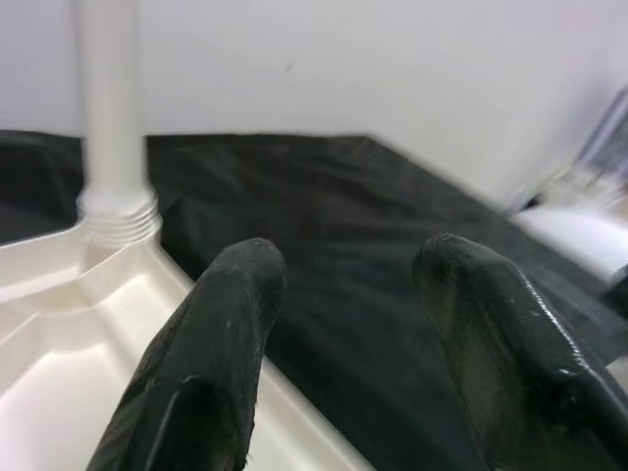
need distance the surface at (246, 412) to the surface at (33, 259)
(A) 24 centimetres
(B) 16 centimetres
Answer:
A
Please report the distance between the lens and the surface at (121, 28).
(A) 4 centimetres
(B) 12 centimetres
(C) 23 centimetres
(D) 7 centimetres
Answer:
C
What's the z-distance of the surface at (146, 307) from the camera?
(A) 26 centimetres
(B) 41 centimetres
(C) 17 centimetres
Answer:
A
What's the range from the camera to the surface at (33, 259)?
(A) 12 centimetres
(B) 24 centimetres
Answer:
B
From the camera's point of view, how much farther is the surface at (229, 196) than the surface at (246, 412)?
(A) 99 centimetres
(B) 20 centimetres
(C) 34 centimetres
(D) 58 centimetres
Answer:
C
How far into the scene is the surface at (64, 367), counting from the camera?
(A) 45 centimetres
(B) 193 centimetres
(C) 94 centimetres
(D) 22 centimetres
Answer:
D
What's the distance to the surface at (385, 403) from the camera position?
(A) 49 centimetres
(B) 24 centimetres
Answer:
B
